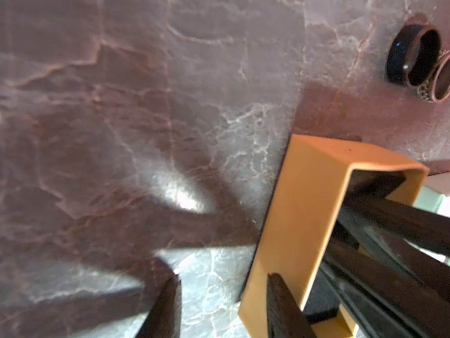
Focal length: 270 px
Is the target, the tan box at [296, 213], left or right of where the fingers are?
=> right
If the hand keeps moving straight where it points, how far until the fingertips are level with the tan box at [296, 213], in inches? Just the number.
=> 0.3
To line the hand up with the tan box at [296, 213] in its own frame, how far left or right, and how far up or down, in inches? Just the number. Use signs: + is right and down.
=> [0.9, -1.0]
